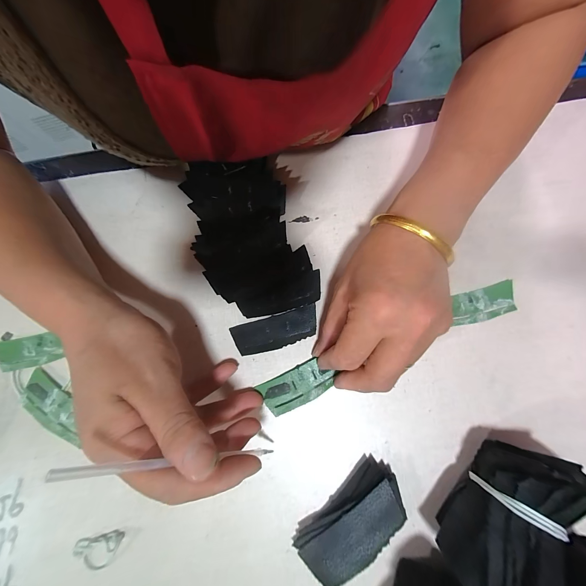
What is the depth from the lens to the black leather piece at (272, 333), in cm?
21.8
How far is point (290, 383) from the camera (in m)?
0.20
